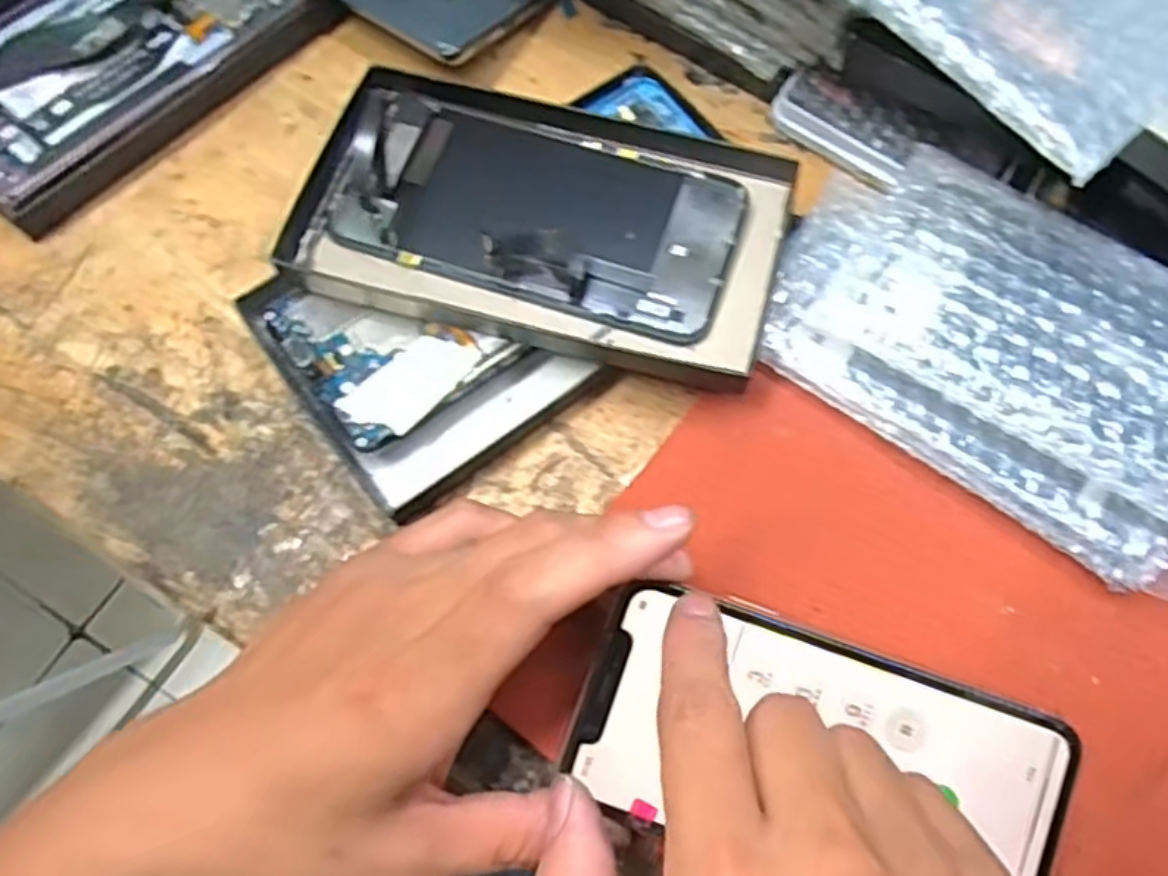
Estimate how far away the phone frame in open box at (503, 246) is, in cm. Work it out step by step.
Edges: (312, 168), (771, 280)
True size ≈ 17.3 cm
Size in the image = √((771 − 312)² + (280 − 168)²) = 472 px
Focal length ≈ 860 px
Depth = focal length × true size / size in the image = 860 × 17.3 / 472 = 31.5 cm
